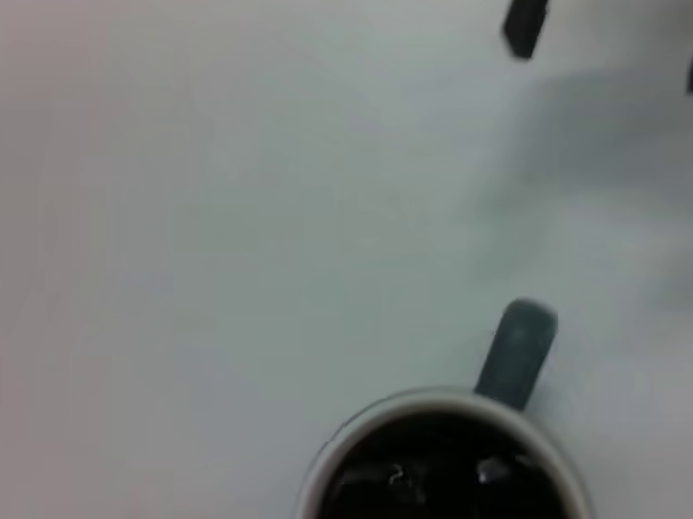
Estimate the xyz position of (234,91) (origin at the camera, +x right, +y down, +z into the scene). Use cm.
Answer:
(-4.9, -7.4, 35.6)

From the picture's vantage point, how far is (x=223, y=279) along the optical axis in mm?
336

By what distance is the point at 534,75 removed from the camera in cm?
33.4

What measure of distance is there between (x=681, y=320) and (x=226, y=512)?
0.604 feet

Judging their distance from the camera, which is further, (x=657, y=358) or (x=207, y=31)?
(x=207, y=31)

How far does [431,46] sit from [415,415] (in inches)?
6.90

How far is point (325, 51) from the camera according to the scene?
1.157ft

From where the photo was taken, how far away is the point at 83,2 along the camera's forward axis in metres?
0.38

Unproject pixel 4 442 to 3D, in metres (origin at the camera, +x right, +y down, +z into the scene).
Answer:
(-0.140, 0.075, 0.335)

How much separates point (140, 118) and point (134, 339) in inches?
3.92

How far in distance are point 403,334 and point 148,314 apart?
107mm

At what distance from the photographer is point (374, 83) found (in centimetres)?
34.5

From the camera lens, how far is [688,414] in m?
0.29

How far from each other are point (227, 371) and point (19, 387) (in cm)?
9.0

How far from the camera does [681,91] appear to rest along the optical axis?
32.2 centimetres

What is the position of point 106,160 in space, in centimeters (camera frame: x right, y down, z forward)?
(-10.6, -4.4, 35.9)

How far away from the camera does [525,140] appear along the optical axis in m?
0.33

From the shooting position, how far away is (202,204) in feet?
1.13

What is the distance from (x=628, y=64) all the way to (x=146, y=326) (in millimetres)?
222
